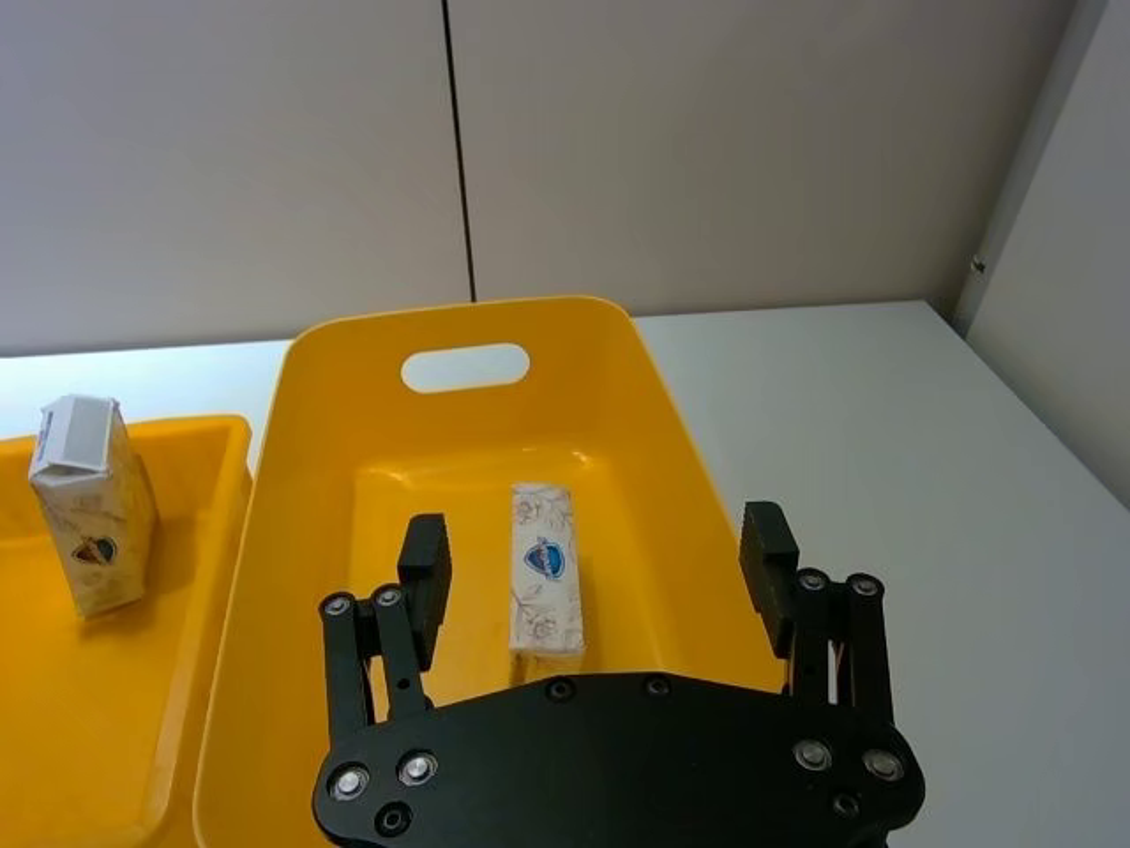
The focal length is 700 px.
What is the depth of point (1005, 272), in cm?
58.2
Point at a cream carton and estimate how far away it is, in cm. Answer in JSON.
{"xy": [89, 477], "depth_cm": 33.3}
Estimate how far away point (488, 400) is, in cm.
46.7
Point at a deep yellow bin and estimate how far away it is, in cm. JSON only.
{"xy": [103, 702], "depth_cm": 34.9}
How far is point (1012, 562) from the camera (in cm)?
41.5
